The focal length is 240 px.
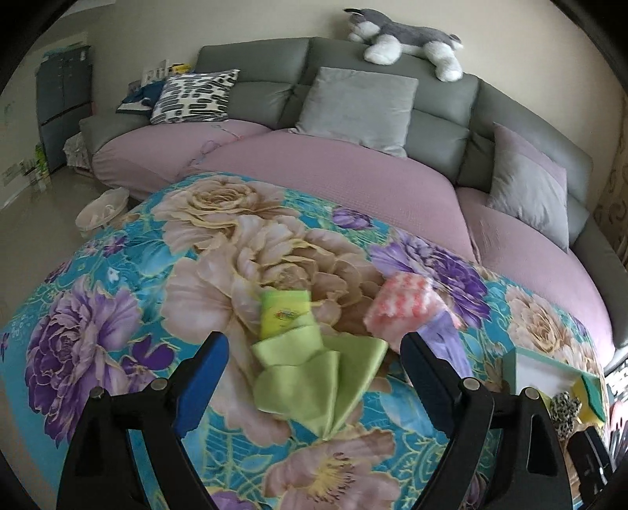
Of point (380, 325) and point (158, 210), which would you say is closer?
point (380, 325)

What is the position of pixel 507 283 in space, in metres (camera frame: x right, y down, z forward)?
(0.360, 0.024, 0.340)

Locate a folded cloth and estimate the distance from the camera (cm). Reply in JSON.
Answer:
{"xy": [318, 377], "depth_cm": 18.1}

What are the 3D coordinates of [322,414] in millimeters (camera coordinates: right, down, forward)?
(7, 107, 157)

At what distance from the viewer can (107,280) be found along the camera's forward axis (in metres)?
0.23

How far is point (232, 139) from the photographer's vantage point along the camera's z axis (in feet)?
2.32

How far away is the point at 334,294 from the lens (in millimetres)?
271

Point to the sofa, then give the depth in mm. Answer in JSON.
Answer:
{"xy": [353, 188], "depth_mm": 481}

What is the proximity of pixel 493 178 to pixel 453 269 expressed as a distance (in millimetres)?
568

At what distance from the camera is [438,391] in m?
0.07

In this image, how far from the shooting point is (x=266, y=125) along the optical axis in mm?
939

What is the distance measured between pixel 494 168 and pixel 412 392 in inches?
32.87

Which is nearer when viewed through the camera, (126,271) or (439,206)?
(126,271)

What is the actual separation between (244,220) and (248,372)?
0.726ft

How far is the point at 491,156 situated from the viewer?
2.190 feet

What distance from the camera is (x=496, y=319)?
0.897 feet

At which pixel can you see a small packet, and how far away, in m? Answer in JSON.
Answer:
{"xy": [285, 314], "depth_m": 0.220}

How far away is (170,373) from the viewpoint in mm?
179

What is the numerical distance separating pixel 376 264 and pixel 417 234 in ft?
0.48

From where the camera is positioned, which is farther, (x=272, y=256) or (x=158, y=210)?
(x=158, y=210)
